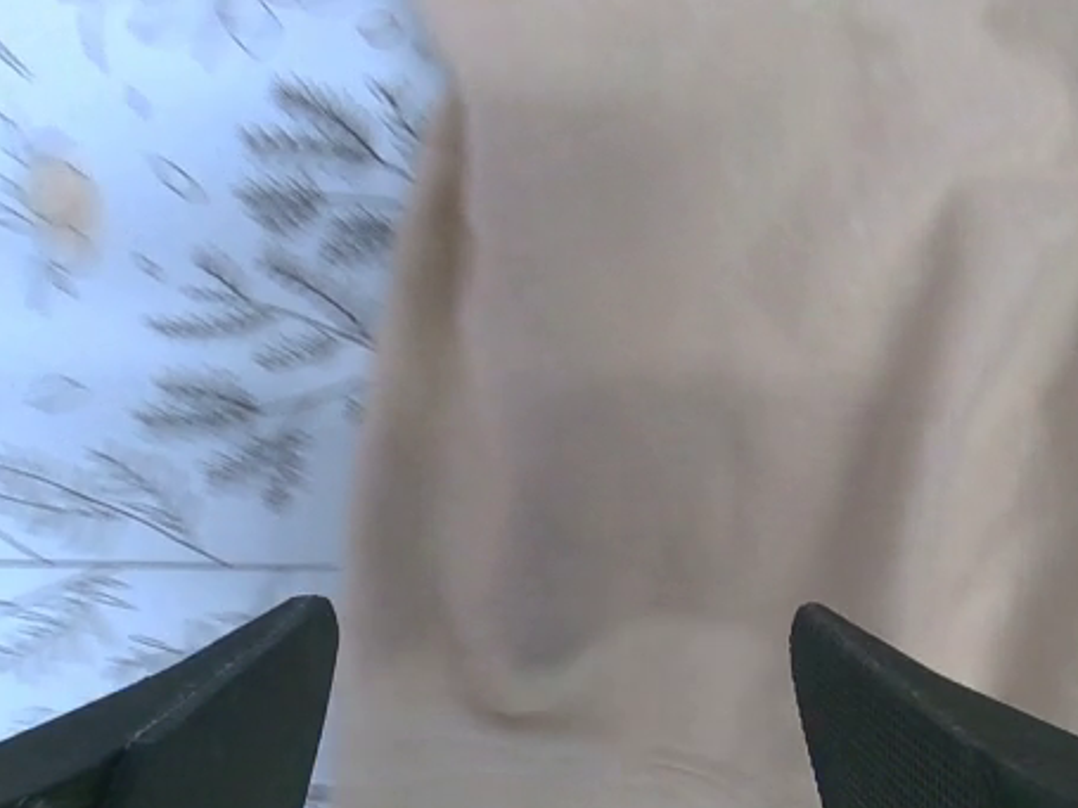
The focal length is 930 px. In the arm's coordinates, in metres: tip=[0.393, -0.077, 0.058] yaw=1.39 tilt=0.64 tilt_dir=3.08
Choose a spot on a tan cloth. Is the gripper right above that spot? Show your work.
Tan cloth: pixel (870, 276)
Where the gripper would land: (575, 555)
Gap right in the image ≈ 0.053 m
Gap up in the image ≈ 0.054 m
Image right, in the arm's axes = (cos(yaw), sin(yaw)) = (cos(1.39), sin(1.39)) = (0.180, 0.984)
Image up, in the arm's axes = (-sin(yaw), cos(yaw)) = (-0.984, 0.180)
Move = gap right × image right + gap up × image up = 0.053 × (0.180, 0.984) + 0.054 × (-0.984, 0.180) = (-0.044, 0.062) m
Target = tip + move = (0.393, -0.077) + (-0.044, 0.062) = (0.349, -0.015) m
Length of the move = √((-0.044)² + 0.062²) = 0.076 m
Lined up (within 0.02 m)? 0.076 ≥ 0.02, so no
